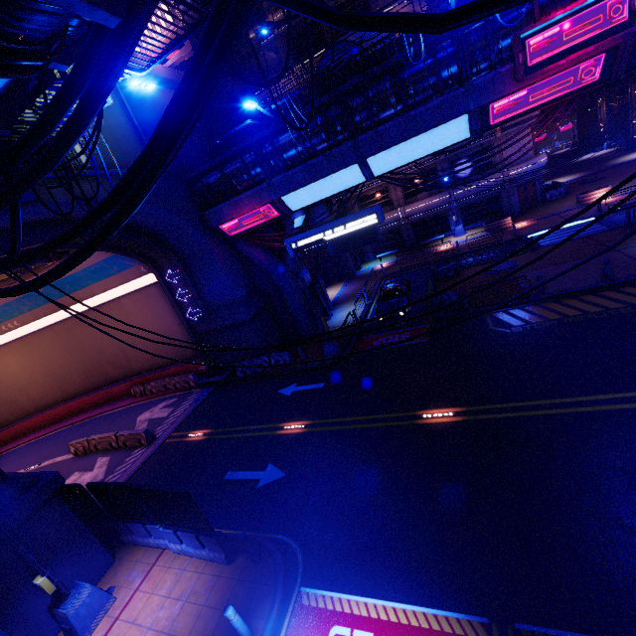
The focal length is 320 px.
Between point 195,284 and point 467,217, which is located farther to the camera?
point 467,217

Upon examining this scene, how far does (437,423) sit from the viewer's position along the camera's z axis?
11383 mm

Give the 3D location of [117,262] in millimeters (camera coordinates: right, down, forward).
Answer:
(-13489, -3715, 21422)

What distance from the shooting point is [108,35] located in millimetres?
3221

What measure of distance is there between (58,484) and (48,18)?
1200 cm

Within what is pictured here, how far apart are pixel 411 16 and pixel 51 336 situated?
106 feet

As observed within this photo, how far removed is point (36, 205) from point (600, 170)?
49821mm

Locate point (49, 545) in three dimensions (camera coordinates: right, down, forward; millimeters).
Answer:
(-8070, 6817, 9547)

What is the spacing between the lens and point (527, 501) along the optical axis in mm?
7984

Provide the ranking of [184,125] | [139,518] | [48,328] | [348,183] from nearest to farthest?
[184,125], [139,518], [348,183], [48,328]

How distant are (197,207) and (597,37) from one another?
62.6 feet

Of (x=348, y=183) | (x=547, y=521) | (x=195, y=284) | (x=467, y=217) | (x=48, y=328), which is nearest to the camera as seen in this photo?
(x=547, y=521)

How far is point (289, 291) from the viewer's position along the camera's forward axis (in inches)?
850

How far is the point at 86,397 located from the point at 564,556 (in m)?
32.0

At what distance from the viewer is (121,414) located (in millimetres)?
23766

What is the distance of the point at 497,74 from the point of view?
12.5 m

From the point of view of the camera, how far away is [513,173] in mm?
29766

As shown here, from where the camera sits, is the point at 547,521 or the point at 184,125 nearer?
the point at 184,125

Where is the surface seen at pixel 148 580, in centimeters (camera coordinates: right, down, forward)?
(-521, 808, 978)

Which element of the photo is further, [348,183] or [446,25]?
[348,183]

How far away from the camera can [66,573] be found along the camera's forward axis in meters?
9.74

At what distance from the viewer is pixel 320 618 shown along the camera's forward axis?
7.38 metres

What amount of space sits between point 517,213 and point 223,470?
34407 mm
